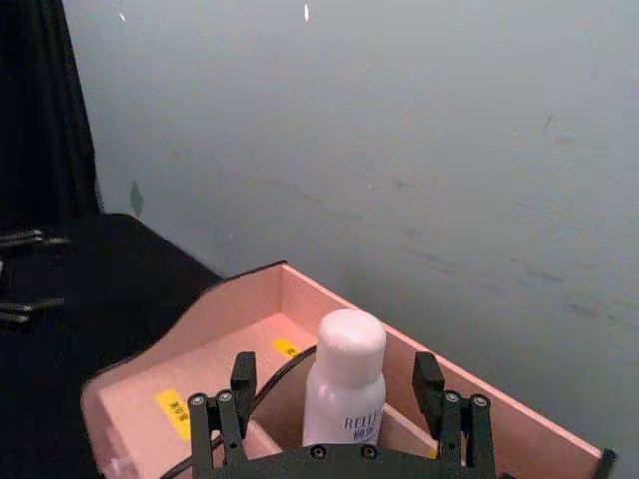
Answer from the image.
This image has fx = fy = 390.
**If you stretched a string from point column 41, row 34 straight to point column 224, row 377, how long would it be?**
approximately 857 mm

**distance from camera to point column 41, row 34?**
approximately 786 mm

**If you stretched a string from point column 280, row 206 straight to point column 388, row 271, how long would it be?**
approximately 166 mm

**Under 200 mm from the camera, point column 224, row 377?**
no

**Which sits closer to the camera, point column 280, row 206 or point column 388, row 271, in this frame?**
point column 388, row 271

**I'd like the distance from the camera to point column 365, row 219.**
approximately 394 mm

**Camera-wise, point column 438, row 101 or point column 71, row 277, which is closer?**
point column 438, row 101

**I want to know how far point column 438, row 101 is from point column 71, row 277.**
approximately 574 mm

